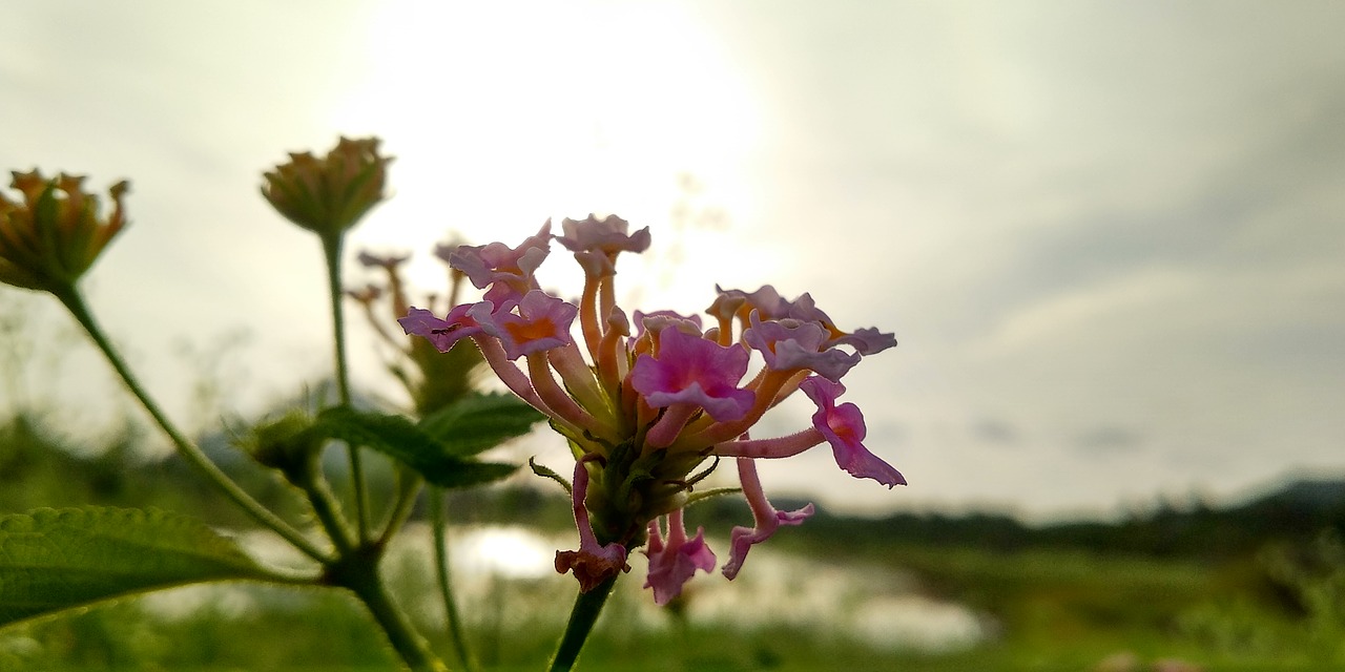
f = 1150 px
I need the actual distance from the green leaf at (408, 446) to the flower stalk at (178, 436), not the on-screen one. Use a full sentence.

The flower stalk at (178, 436) lies at a distance from the green leaf at (408, 446) of about 2.4 centimeters.

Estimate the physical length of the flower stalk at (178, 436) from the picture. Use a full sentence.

Tip to tip, the flower stalk at (178, 436) measures about 3.2 centimeters.

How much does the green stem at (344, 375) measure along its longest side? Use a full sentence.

At its longest, the green stem at (344, 375) measures roughly 2.9 centimeters.

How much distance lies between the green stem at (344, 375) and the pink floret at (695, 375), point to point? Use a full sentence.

distance from the green stem at (344, 375) to the pink floret at (695, 375) is roughly 4.1 centimeters

